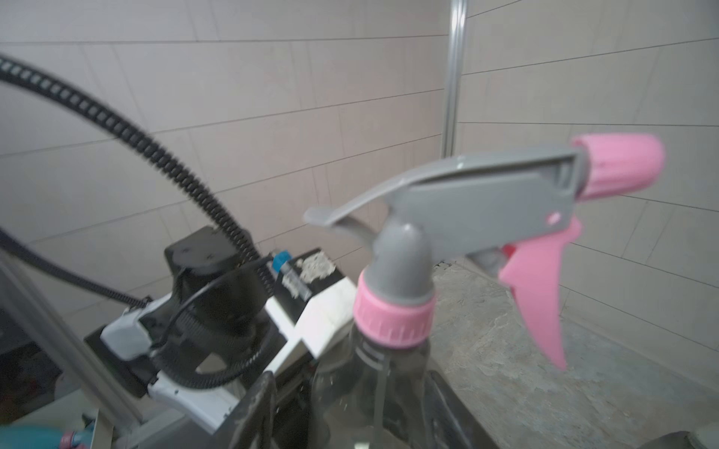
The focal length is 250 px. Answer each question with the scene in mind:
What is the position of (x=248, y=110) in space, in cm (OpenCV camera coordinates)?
(-20.0, -24.0, 50.5)

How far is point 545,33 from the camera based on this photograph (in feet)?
1.755

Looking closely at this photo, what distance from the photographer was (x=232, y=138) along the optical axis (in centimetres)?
50.5

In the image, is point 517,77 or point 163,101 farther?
point 517,77

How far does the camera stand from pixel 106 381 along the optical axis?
0.496 meters

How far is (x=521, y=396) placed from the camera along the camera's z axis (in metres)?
0.528

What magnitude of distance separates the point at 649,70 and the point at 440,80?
41.9cm

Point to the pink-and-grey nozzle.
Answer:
[478, 202]

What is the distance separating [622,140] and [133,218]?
614mm

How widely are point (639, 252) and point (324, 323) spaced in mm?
743

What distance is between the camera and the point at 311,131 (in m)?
0.583

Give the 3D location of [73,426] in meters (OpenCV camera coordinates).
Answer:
(-0.600, 0.382, 0.547)

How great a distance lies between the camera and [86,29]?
1.200ft

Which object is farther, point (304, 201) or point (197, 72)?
point (304, 201)

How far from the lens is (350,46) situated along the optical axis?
22.44 inches

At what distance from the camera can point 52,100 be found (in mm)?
111

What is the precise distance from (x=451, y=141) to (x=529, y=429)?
0.697 metres

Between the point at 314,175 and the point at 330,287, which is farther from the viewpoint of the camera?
the point at 314,175
